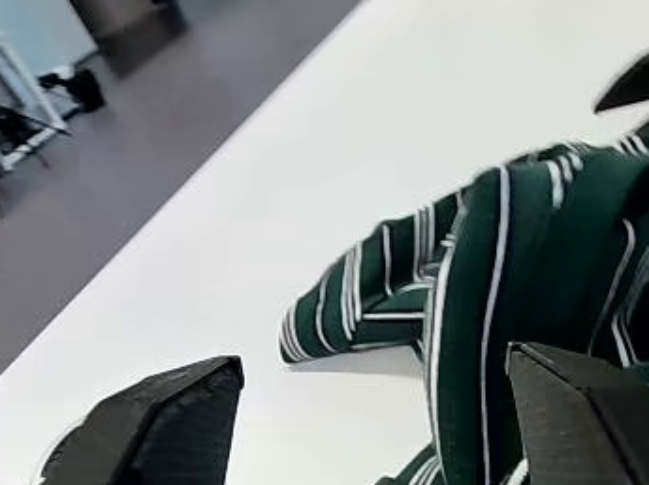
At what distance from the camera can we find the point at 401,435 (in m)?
0.244

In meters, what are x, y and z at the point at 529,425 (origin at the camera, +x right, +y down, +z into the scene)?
(0.033, 0.029, 0.087)

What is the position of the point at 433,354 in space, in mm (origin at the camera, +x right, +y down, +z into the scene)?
(39, 40, 200)

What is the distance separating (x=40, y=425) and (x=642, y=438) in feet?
1.255

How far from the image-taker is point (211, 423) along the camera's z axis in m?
0.083

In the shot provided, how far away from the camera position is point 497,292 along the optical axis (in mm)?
198

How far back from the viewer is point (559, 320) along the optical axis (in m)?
0.199

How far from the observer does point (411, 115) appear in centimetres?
49.5

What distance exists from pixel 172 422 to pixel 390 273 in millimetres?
238

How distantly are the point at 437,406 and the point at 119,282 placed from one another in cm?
33.8

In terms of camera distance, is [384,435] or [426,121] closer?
[384,435]

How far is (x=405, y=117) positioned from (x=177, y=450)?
0.453 metres

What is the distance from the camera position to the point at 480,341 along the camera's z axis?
0.196 metres

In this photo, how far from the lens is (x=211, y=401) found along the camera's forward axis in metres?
0.084

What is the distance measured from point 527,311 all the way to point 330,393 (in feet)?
0.393

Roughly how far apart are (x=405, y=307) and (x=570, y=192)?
102 mm

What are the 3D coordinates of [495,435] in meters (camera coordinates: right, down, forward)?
(0.060, 0.067, 0.189)

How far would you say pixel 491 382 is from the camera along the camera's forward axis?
0.634 feet

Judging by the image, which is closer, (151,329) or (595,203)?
(595,203)

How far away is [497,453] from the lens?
18.8 centimetres
